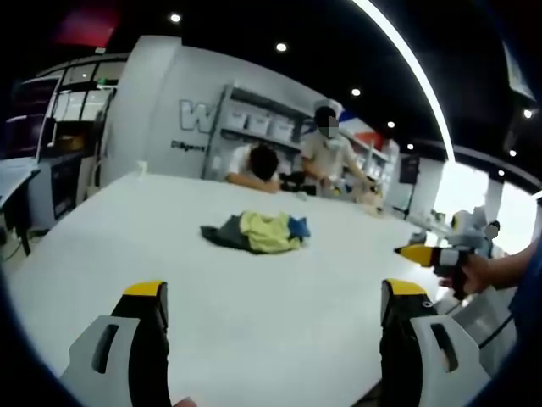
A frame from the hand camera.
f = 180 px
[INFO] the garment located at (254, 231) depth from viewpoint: 0.5m.
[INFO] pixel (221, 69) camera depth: 2.3m.
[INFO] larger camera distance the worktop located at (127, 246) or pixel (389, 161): Pixel (389, 161).
